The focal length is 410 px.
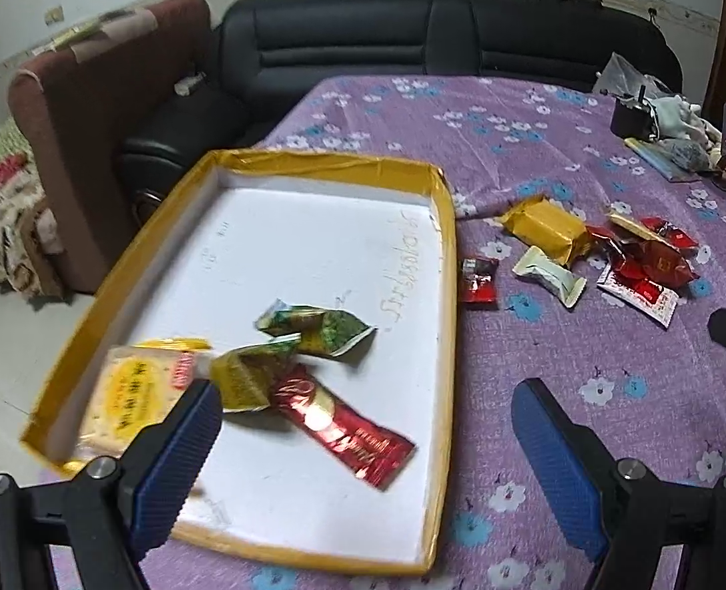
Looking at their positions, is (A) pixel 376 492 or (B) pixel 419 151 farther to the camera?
(B) pixel 419 151

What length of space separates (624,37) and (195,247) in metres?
1.60

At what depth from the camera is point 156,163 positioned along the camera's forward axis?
106.9cm

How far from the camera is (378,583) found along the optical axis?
0.16 meters

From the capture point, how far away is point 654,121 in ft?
1.47

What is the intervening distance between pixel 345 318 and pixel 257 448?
0.309 ft

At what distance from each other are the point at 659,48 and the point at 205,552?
6.008 ft

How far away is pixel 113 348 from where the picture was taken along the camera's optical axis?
229 mm

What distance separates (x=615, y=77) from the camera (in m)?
0.87

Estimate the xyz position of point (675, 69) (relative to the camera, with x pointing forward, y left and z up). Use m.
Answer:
(1.070, -1.228, 0.861)

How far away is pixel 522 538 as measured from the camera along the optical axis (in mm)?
174

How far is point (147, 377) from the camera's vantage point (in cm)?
21.7

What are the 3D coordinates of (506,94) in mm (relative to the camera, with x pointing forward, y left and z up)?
(562, -225, 312)

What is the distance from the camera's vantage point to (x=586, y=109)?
0.54 m

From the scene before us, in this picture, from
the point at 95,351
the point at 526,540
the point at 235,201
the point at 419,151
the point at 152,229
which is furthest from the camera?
the point at 419,151

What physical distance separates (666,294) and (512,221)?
14.9cm

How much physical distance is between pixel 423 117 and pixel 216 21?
1.50 m

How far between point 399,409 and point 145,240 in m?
0.22

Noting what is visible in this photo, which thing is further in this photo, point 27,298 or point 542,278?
point 27,298

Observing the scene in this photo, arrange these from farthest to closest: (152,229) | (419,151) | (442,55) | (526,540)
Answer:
(442,55) > (419,151) > (152,229) > (526,540)

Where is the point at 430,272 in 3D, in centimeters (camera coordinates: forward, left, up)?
(30.8, -5.1, 1.7)

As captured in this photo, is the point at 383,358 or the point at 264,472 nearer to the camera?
the point at 264,472

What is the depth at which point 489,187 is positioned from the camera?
0.38 meters
